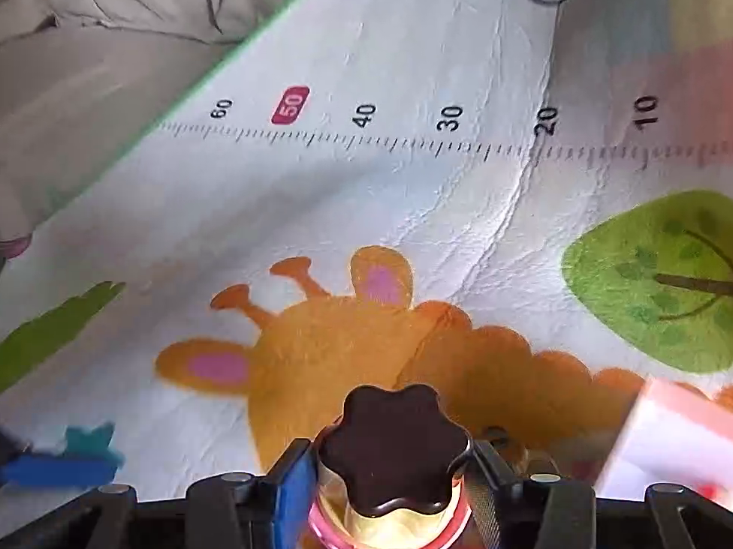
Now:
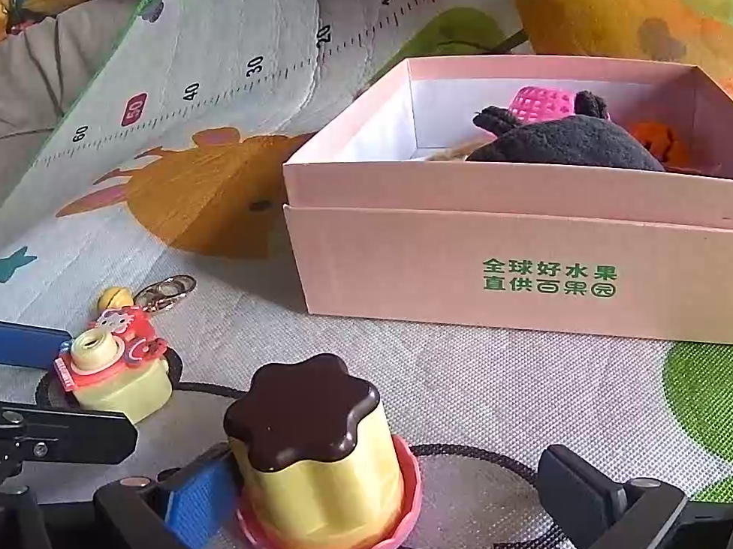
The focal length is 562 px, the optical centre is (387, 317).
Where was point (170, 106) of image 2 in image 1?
[335, 123]
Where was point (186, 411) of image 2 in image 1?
out of view
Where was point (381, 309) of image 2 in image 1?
out of view
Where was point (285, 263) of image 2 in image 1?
out of view
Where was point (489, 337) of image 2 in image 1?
out of view
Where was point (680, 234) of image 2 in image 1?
out of view
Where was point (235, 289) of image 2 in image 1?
out of view
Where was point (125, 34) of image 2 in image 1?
out of view
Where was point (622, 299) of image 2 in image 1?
out of view
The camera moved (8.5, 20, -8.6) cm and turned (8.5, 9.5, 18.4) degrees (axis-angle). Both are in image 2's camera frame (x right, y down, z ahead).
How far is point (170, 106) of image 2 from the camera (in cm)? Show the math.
Same point in image 1: (335, 123)
Lens distortion: too large to triangulate
Estimated depth: about 67.0 cm
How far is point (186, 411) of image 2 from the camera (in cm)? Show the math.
Same point in image 1: out of view, so can't triangulate
Estimated depth: about 20.2 cm
